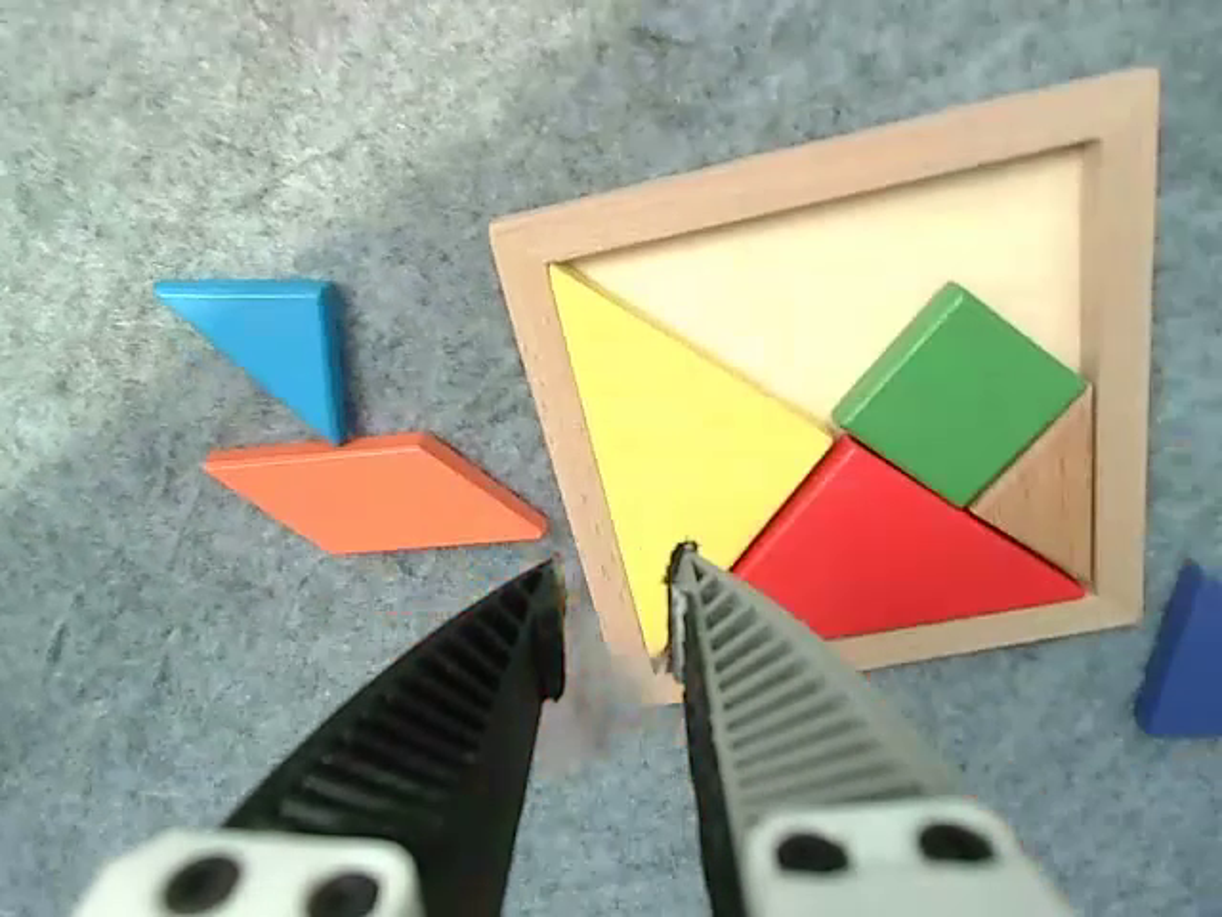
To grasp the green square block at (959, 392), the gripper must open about 3 cm.
